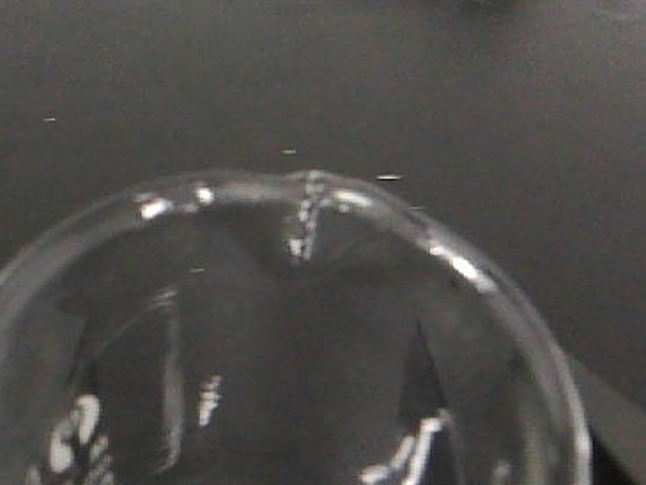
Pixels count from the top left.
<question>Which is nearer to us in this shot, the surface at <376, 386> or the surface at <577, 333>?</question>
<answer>the surface at <376, 386></answer>
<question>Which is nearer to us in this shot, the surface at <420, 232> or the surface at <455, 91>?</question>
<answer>the surface at <420, 232></answer>
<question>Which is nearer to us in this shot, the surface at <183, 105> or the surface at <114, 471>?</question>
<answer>the surface at <114, 471></answer>
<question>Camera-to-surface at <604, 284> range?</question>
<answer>37.6cm</answer>
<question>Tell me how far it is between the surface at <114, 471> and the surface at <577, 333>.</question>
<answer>26.6cm</answer>
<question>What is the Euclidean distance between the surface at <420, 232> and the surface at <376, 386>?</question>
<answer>2.2cm</answer>
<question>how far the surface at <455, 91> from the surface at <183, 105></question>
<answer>15.4cm</answer>
